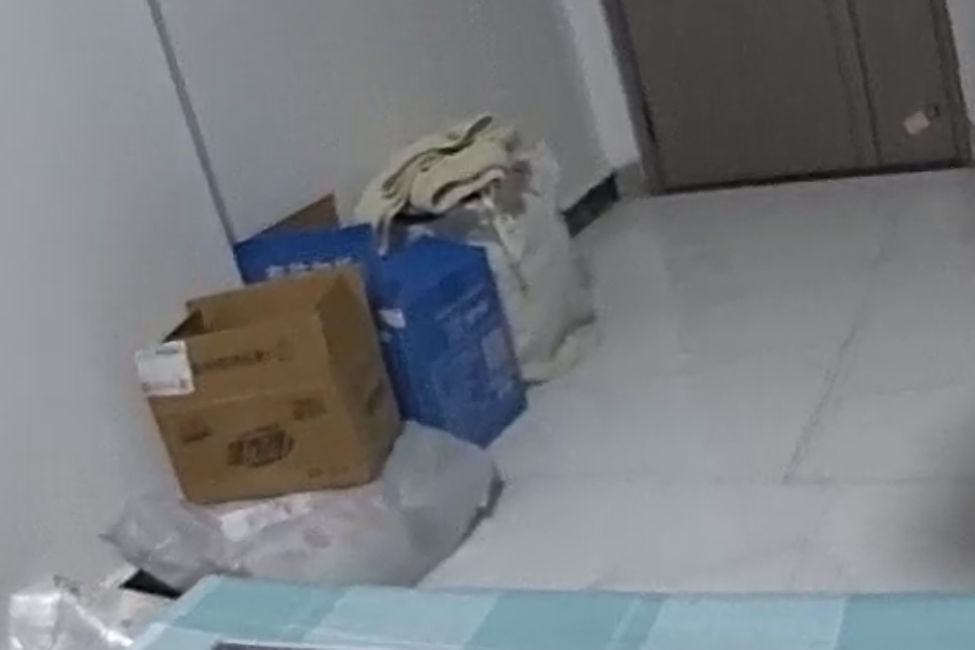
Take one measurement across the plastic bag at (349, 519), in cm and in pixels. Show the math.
Real span ~ 45.3 cm
Edge pixels: (149, 574), (498, 480)
Apparent span = sqrt((498 - 149)**2 + (574 - 480)**2) = 361 px
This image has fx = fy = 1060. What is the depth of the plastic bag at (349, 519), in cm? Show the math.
Depth = focal length * real span / apparent span = 1060 * 45.3 / 361 = 133.0 cm
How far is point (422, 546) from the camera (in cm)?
125.2
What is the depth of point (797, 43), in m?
2.28
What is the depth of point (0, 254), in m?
1.17
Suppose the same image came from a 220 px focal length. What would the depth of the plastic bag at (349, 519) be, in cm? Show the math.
Depth = focal length * real span / apparent span = 220 * 45.3 / 361 = 27.6 cm
